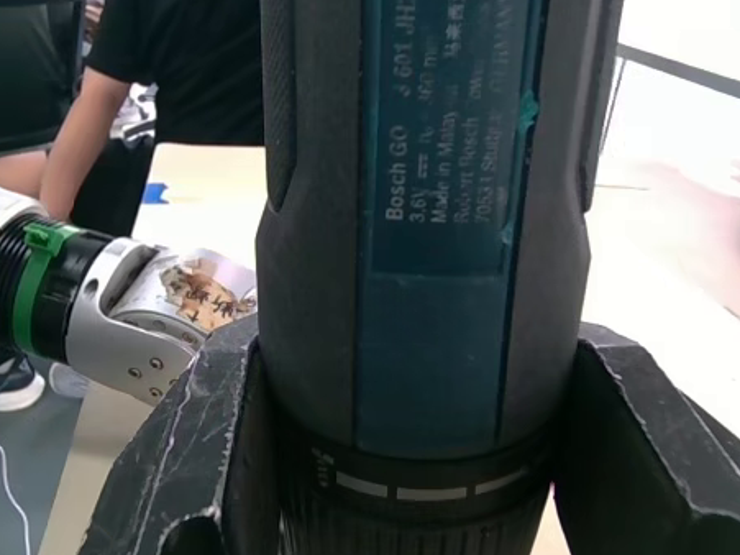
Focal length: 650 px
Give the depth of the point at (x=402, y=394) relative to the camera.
2.7 inches

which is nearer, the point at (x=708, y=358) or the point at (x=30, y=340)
the point at (x=30, y=340)

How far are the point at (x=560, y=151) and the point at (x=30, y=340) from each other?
9.4 inches

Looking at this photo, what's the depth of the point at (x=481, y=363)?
2.6 inches

